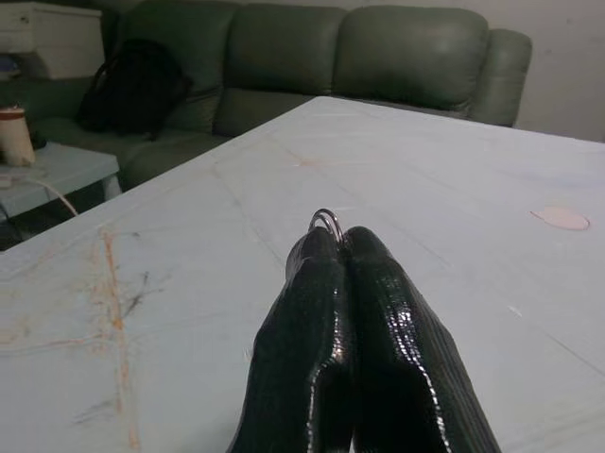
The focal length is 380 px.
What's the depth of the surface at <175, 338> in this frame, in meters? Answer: 0.210 meters
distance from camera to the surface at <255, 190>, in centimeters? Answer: 38.0 centimeters
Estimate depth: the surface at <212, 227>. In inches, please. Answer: 12.3 inches
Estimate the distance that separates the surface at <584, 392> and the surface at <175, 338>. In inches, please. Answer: 8.5 inches
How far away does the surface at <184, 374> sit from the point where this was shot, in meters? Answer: 0.190 meters
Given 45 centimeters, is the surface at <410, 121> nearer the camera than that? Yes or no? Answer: No
